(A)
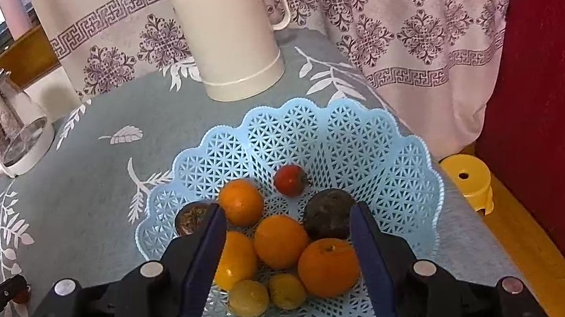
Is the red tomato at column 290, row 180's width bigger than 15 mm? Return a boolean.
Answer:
True
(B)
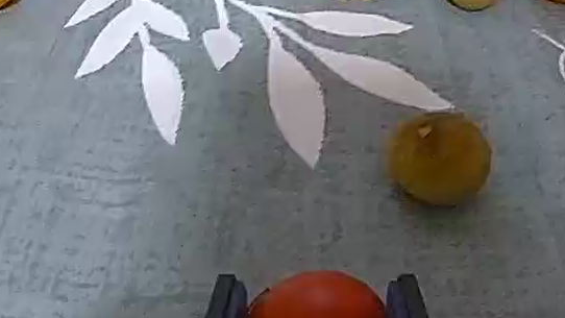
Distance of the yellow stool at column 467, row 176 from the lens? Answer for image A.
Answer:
About 898 mm from the camera.
